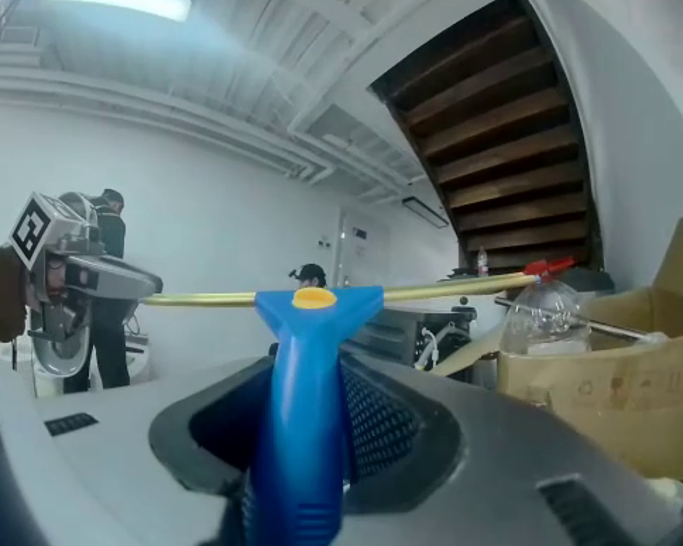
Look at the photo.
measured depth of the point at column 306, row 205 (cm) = 248.4
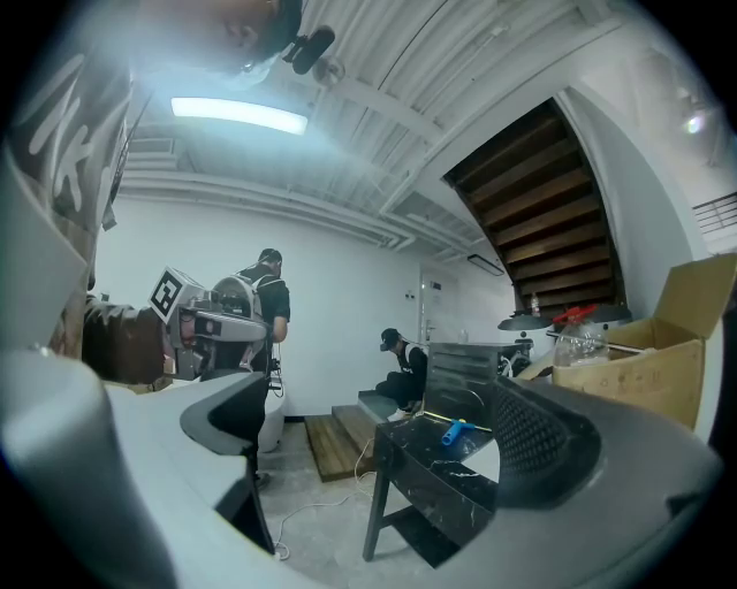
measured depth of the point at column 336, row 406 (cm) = 190.9
